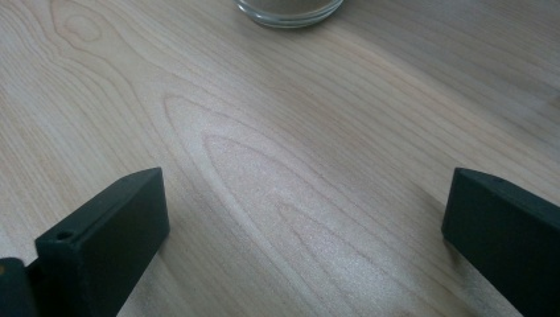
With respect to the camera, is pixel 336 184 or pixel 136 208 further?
pixel 336 184

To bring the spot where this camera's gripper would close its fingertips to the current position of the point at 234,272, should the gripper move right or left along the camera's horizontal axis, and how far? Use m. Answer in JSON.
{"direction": "left", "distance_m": 0.028}

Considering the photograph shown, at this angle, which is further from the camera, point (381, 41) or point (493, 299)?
point (381, 41)

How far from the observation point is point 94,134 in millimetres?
156

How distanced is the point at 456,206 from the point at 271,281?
0.076 m

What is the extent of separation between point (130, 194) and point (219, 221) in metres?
0.061

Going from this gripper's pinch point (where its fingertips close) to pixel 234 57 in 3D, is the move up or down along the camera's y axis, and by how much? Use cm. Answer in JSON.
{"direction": "up", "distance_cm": 6.9}

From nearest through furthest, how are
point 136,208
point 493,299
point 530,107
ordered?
point 136,208 → point 493,299 → point 530,107

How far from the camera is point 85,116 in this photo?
0.161m

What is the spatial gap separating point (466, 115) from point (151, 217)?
16.1 centimetres

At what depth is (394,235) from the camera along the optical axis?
0.128 m

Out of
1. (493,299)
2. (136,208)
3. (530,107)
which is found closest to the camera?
(136,208)

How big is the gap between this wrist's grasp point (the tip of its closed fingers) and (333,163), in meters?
0.037

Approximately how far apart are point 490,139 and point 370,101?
6.4cm

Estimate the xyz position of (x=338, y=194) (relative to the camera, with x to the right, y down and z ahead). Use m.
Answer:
(0.028, 0.017, 0.137)

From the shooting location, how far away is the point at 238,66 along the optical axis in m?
0.175

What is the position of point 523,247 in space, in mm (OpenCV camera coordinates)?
(59, 21, 69)

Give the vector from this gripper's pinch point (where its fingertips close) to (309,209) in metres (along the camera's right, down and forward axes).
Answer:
(0.005, 0.017, 0.022)

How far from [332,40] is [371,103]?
54 millimetres

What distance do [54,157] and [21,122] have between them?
0.115 ft

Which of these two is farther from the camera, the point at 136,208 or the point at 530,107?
the point at 530,107

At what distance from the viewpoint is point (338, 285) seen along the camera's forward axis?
11.9 cm

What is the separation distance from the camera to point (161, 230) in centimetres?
9.4

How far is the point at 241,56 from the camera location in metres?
0.179

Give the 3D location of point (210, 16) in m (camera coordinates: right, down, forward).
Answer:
(-0.047, -0.097, 0.196)

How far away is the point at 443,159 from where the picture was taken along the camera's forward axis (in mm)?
144

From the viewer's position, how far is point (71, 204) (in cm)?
13.9
